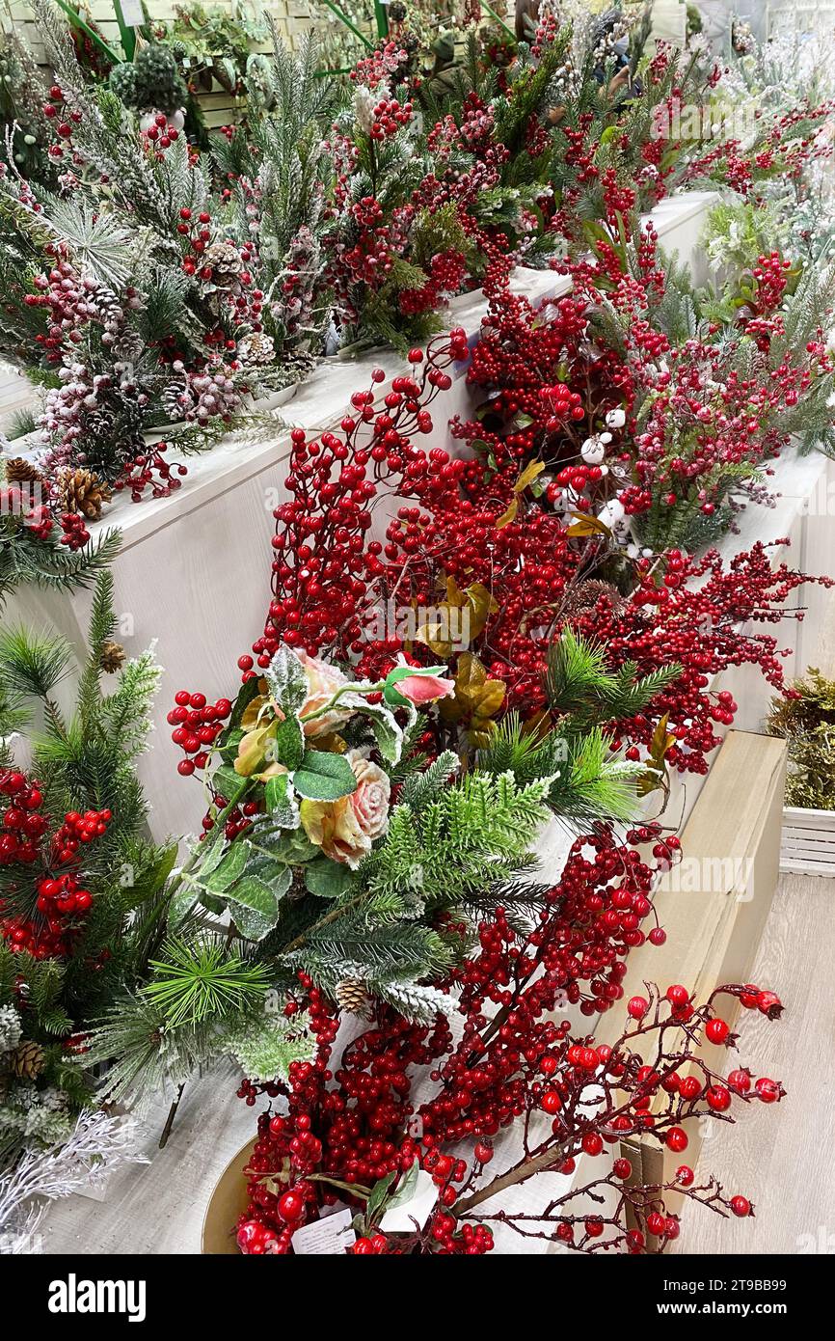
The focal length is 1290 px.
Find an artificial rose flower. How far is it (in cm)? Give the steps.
Position in the image: (350, 814)
Edge pixels: (326, 856), (378, 767)
Size in the image = √((378 - 326)² + (856 - 767)²) = 103 px
Physical size ≈ 8.0 cm
Distance = focal length · physical size / size in the image = 1290 · 8.0 / 103 = 100.2 cm
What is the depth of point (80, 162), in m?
1.45
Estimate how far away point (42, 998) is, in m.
1.05
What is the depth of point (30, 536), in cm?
122.2
